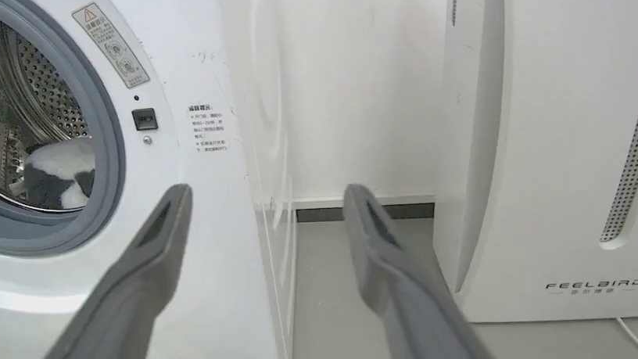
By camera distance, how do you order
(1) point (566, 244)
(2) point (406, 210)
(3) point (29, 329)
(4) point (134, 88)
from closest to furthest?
(4) point (134, 88) < (3) point (29, 329) < (1) point (566, 244) < (2) point (406, 210)

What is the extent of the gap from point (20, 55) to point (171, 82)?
0.486m

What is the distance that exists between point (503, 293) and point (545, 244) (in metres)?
0.110

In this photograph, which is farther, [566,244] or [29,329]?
[566,244]

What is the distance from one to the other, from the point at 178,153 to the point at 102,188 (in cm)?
11.2

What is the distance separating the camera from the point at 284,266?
610 mm

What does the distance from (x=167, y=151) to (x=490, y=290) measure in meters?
0.550

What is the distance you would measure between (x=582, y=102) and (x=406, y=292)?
0.513 m

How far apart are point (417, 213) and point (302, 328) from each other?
16.83 inches

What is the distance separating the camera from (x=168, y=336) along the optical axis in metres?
0.476

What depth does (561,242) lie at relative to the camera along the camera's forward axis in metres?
0.600

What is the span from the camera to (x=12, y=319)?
1.539 ft

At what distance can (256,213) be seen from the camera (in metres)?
0.401

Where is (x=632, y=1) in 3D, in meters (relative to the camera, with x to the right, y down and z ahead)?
(0.328, -0.186, 0.437)

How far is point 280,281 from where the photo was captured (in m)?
0.554

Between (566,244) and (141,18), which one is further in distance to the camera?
(566,244)

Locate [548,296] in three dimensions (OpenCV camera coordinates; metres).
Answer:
(0.360, 0.186, 0.664)

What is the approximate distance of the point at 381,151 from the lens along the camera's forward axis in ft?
3.035

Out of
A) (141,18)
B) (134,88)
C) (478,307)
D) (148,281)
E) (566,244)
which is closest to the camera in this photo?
(148,281)

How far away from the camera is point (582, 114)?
0.500 m

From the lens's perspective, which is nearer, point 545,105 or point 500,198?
point 545,105

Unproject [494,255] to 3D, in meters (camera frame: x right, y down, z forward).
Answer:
(0.258, 0.113, 0.617)

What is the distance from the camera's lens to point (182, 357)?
0.497m
